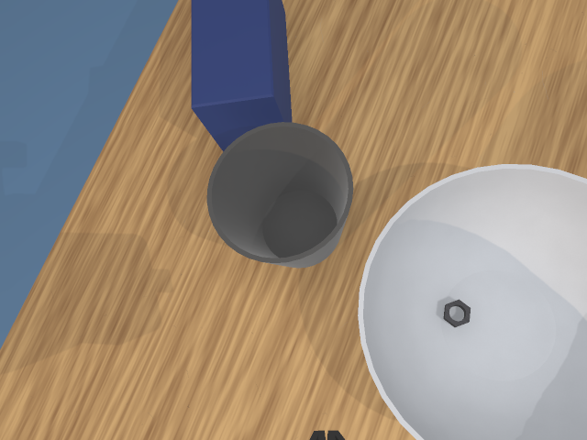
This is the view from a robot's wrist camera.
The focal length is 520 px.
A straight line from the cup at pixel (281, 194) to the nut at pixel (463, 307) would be 0.16 metres long.
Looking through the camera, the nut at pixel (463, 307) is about 0.35 metres away.
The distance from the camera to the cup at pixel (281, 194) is 0.40 metres.
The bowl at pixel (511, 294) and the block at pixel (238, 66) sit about 0.24 metres from each other.
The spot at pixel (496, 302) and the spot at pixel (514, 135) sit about 0.13 metres from each other.
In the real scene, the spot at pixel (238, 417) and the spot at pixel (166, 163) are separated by 0.21 metres, point to point.
